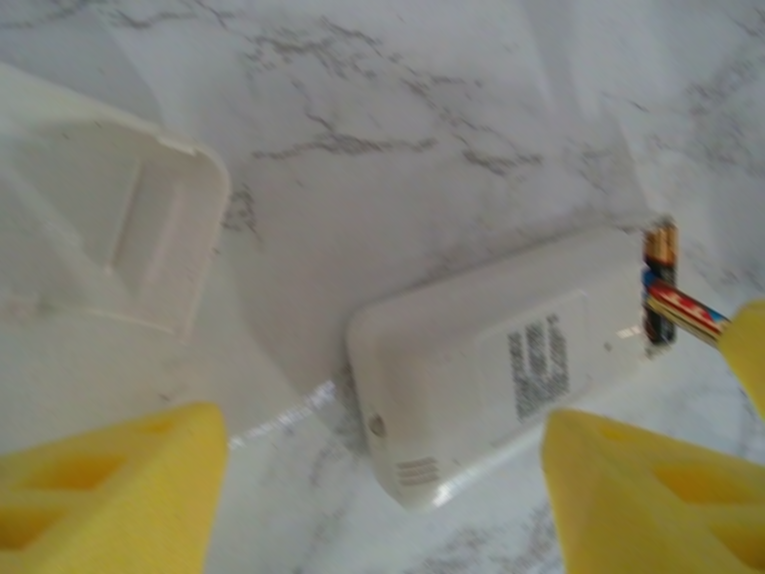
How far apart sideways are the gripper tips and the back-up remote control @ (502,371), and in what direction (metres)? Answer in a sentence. I need to move sideways to line up with the back-up remote control @ (502,371), and the move is 0.030 meters to the right.
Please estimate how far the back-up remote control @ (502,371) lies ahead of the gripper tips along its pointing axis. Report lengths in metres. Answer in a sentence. The remaining forward travel before the fingers are even with the back-up remote control @ (502,371) is 0.026 meters.
